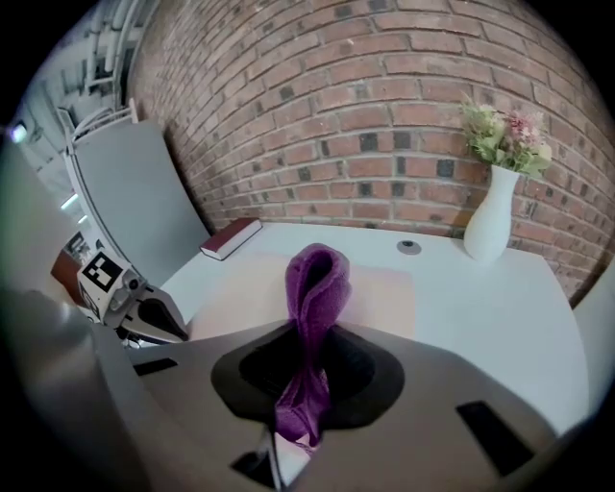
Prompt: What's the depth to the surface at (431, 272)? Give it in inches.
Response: 9.6 in.

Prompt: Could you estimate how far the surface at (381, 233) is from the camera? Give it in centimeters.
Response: 38.4 cm.

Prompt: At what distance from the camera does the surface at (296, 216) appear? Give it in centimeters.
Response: 54.1 cm.

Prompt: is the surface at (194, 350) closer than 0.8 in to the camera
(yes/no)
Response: No.

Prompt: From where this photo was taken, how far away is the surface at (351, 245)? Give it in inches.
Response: 14.7 in.

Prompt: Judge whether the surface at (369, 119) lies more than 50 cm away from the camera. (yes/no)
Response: No.

